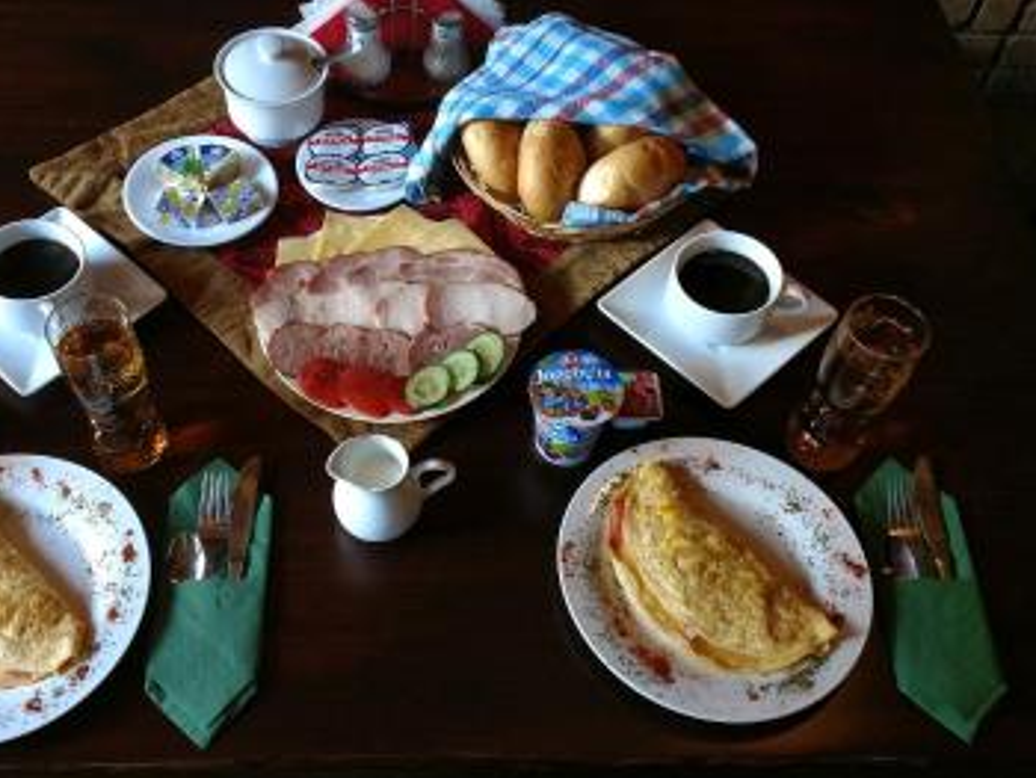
The vector from the coffee saucer near (x=34, y=347) to the blue checkered cloth near (x=590, y=99) has a length of fifty-two centimetres.
The straight-line distance between the wicker bread basket near (x=557, y=226) and the white plate with floral rim near (x=66, y=551) is forty-eight centimetres.
The straight-line distance between pixel (x=901, y=457) and the folded green napkin near (x=208, y=628) is fifty-six centimetres.
The white plate with floral rim near (x=66, y=551) lies at roughly one hundred fourteen centimetres from the camera.
The distance from pixel (x=566, y=652) to the sliced ham near (x=386, y=309) is thirty-three centimetres.
